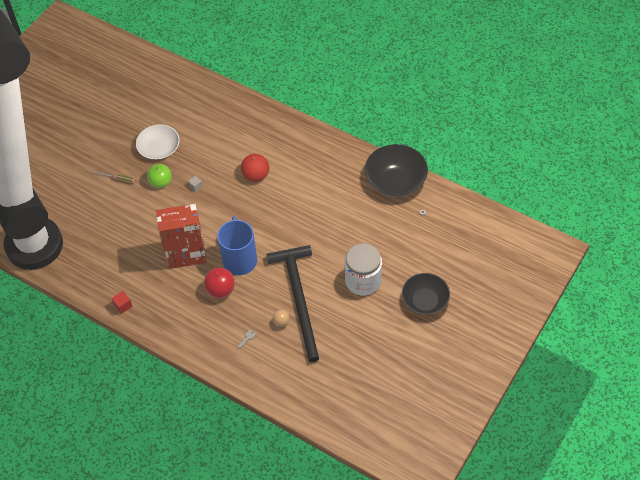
Less than 4 m from the camera: is that where the point at (355, 250) is?
=> Yes.
What's the z-distance of the mug at (232, 245) from the camera, in m? Leave out the unit.
=> 2.81
What's the as-the-crow-flies distance from the block at (122, 302) to the mug at (232, 245), in m? Leave out the unit.
=> 0.31
How far away from the viewer does the point at (240, 267) sit, in m? Leave out the unit.
=> 2.75
Please report the distance between the lens and the block at (122, 302). I need it in m. Leave out the unit.
=> 2.71
Find the distance between the bowl at (157, 142) and the camera. I need it in m. Leave out the unit.
=> 3.00
camera to the point at (15, 128) distance pls
I need it in m. Leave out the unit.
=> 2.44
Work out how far the point at (602, 274) is from the camera's viewpoint. I need it in m. Leave out the unit.
=> 3.58
